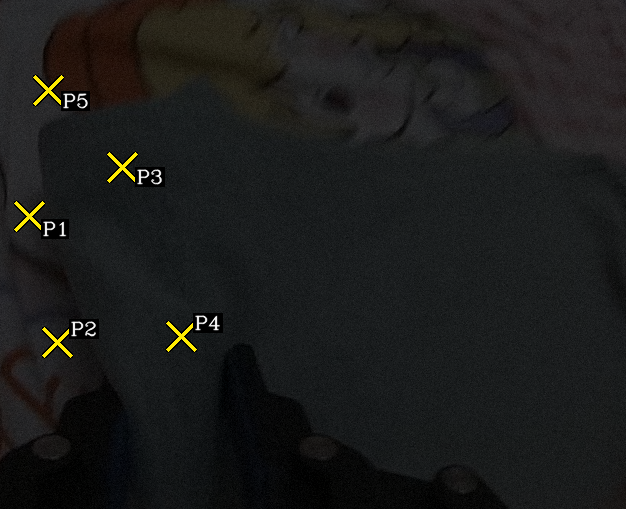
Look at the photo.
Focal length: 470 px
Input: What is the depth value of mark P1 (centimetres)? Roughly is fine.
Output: 14
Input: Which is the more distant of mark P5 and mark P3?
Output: mark P5
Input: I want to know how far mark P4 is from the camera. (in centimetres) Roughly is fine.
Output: 11
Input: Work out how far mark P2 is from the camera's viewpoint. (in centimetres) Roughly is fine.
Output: 12
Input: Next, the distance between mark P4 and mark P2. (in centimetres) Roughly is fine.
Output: 5
